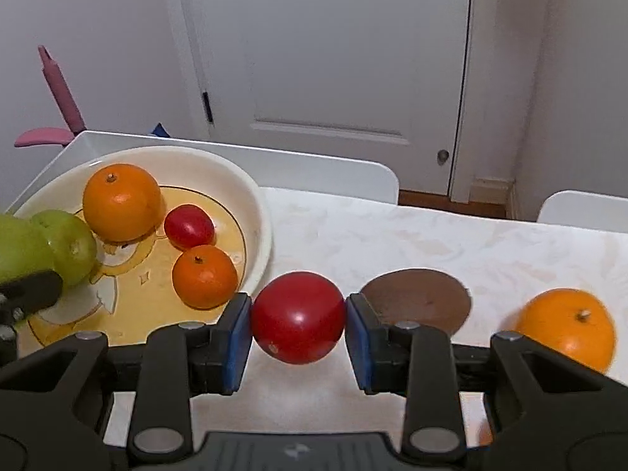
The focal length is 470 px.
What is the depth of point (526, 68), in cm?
107.1
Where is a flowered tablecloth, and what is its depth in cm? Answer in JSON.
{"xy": [508, 247], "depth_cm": 29.8}
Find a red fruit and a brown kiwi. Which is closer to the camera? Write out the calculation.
Red fruit: at (298, 317), depth ≈ 12.8 cm
Brown kiwi: at (421, 298), depth ≈ 24.0 cm
Comparison: 12.8 < 24.0
Closer: red fruit
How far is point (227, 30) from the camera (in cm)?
126.4
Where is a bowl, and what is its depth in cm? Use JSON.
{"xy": [254, 197], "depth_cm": 31.2}
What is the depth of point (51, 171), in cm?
35.2
